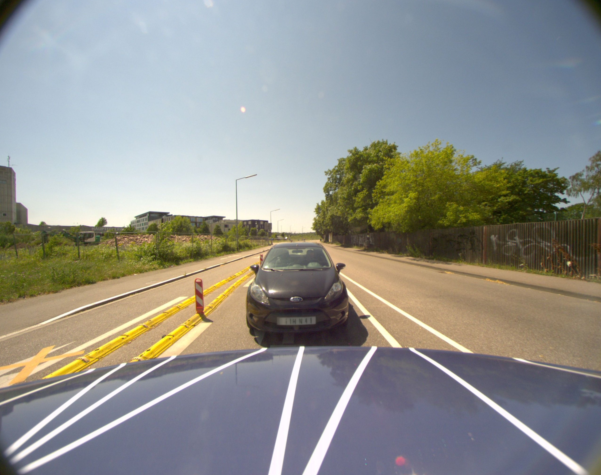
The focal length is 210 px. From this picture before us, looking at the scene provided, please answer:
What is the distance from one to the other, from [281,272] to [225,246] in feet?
56.9

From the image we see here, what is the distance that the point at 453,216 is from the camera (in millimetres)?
13361

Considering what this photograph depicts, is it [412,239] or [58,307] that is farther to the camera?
[412,239]

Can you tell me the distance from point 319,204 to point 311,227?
7.63 metres

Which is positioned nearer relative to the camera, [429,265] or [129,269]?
[129,269]

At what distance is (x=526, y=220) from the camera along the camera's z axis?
154ft

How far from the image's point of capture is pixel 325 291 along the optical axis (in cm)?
323

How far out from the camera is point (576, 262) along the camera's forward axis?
7.34 m

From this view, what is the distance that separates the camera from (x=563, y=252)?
7.50 meters

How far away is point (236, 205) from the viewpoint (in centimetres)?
2437

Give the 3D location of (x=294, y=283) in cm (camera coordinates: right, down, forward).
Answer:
(-10, 74, 339)

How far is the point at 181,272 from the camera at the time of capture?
10873 mm

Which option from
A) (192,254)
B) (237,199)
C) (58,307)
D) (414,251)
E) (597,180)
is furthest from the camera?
(597,180)

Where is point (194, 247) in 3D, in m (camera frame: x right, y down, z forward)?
(-7.71, 0.72, 15.62)

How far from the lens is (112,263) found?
41.8 ft

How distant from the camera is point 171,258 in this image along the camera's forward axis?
13.2 meters

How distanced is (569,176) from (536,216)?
18477 mm

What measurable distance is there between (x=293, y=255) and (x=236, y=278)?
17.3ft

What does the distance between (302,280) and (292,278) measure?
21cm

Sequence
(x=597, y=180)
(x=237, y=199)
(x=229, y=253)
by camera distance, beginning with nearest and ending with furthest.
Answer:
(x=229, y=253)
(x=237, y=199)
(x=597, y=180)

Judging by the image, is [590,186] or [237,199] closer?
[237,199]

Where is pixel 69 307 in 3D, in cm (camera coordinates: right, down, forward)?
(-581, 176, 540)

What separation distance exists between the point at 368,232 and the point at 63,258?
2960cm
